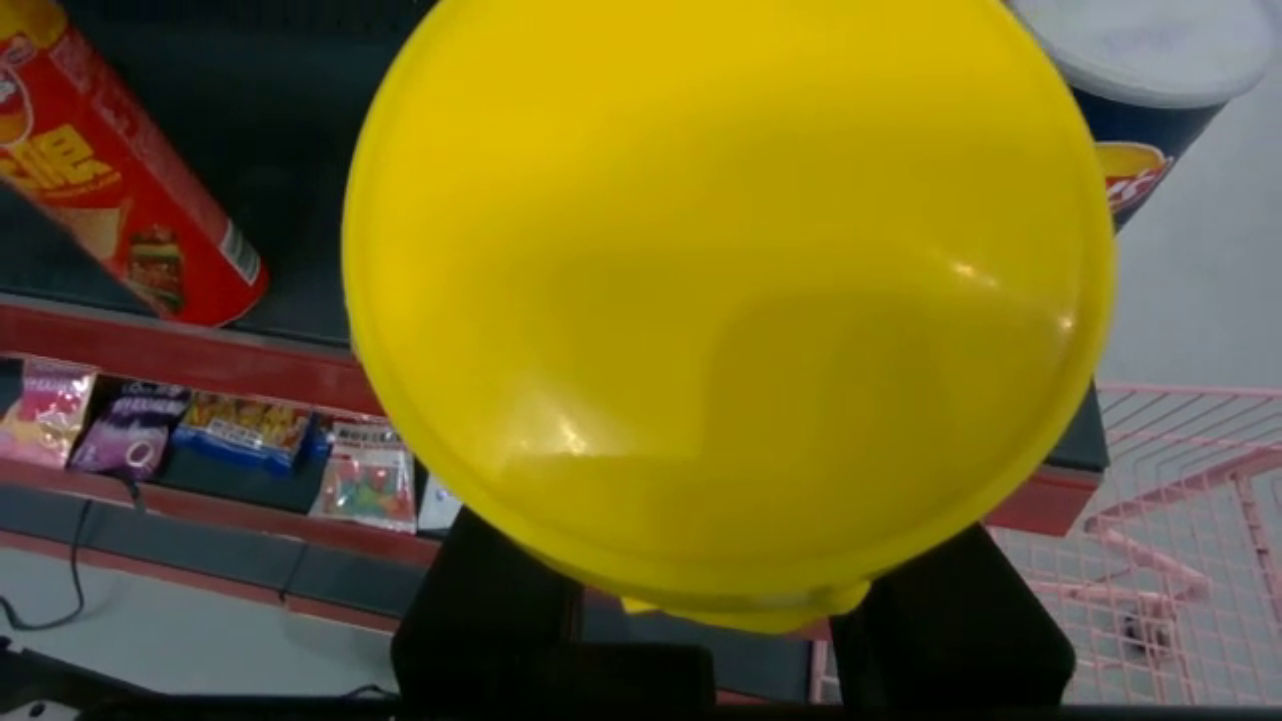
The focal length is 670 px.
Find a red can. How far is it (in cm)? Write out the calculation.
Location: (91, 161)
Endpoints: (50, 215), (157, 128)
Size in pixels = √((157 - 50)² + (215 - 128)²) = 138 px
True size ≈ 6.2 cm
Distance = focal length × true size / size in pixels = 670 × 6.2 / 138 = 30.1 cm
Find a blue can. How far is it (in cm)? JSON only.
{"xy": [1158, 59], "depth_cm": 16.6}
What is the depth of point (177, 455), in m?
0.811
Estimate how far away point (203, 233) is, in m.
0.354
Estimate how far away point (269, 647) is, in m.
1.146
